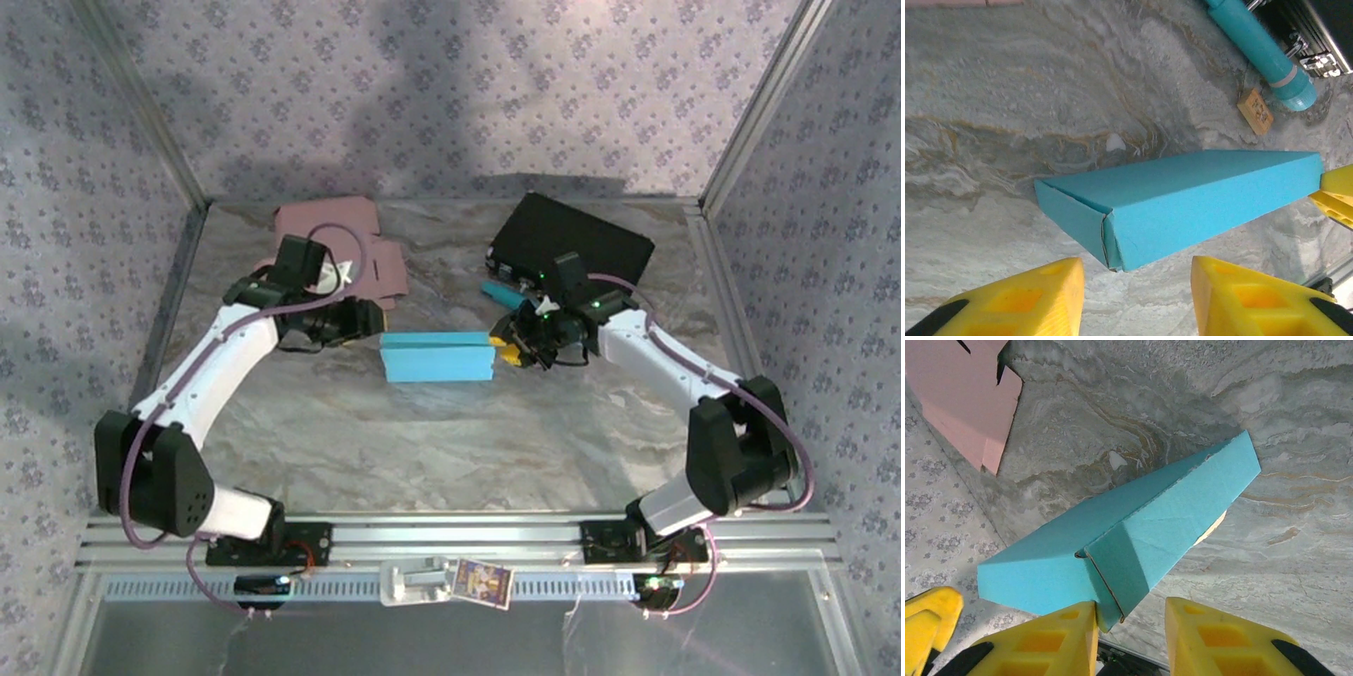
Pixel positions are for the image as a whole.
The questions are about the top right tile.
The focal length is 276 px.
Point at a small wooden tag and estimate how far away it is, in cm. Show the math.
Pixel: (1255, 110)
Edges: (1244, 118), (1265, 104)
Size in the image = √((1265 - 1244)² + (118 - 104)²) = 25 px
Actual size ≈ 3.5 cm
Depth = focal length · actual size / size in the image = 276 · 3.5 / 25 = 38.6 cm
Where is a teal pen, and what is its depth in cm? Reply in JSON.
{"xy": [1259, 49], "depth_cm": 32.8}
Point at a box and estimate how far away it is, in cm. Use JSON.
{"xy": [1185, 203], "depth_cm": 14.3}
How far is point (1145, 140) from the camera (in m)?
0.287
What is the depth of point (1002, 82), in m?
0.212
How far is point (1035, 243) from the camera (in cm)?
23.6
